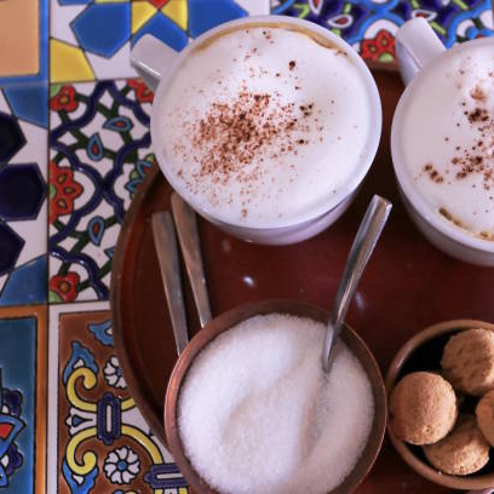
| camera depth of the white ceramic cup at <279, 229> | 41.3 cm. |
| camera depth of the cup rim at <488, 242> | 40.7 cm. |
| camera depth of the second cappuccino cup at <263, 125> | 42.0 cm. |
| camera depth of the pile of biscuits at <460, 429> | 41.1 cm. |
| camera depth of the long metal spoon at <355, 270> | 41.2 cm. |
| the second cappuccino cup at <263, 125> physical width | 9.0 cm. |
